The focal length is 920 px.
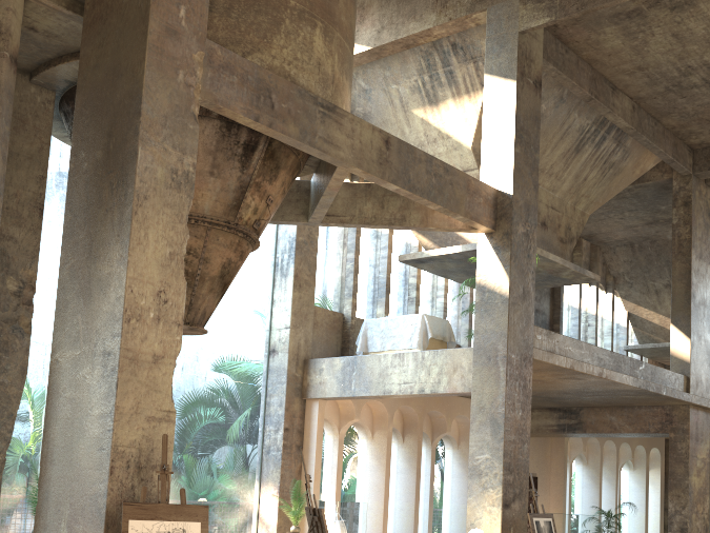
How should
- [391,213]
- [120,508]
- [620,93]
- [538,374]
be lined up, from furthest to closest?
[620,93], [538,374], [391,213], [120,508]

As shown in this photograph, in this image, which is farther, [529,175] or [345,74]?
[529,175]

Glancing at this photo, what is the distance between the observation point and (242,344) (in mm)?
60993

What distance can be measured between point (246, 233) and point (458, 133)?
6.06 meters

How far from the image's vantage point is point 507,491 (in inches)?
510

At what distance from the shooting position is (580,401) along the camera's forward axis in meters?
19.3

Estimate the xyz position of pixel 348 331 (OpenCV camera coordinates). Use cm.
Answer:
(-12, 123, 1758)

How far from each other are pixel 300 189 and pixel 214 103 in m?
4.25

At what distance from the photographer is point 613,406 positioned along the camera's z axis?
64.7ft

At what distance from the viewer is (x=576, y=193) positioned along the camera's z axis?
752 inches

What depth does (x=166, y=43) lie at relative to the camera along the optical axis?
862 centimetres

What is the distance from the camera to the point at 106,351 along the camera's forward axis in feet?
26.0

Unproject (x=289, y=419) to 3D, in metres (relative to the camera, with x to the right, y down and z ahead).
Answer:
(-1.16, 2.70, 16.24)

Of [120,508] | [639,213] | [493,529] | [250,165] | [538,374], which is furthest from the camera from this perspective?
[639,213]

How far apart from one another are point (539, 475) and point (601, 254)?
7112mm

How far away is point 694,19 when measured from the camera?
49.0 feet

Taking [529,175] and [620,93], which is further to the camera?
[620,93]

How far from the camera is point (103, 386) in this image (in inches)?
310

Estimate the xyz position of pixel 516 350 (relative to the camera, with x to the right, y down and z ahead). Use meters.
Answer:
(2.40, 1.23, 13.55)

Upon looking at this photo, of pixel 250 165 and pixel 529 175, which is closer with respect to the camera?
pixel 250 165

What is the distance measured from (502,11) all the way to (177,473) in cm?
4426

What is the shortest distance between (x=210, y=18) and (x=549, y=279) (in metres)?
10.0

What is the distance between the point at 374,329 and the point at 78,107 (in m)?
8.48
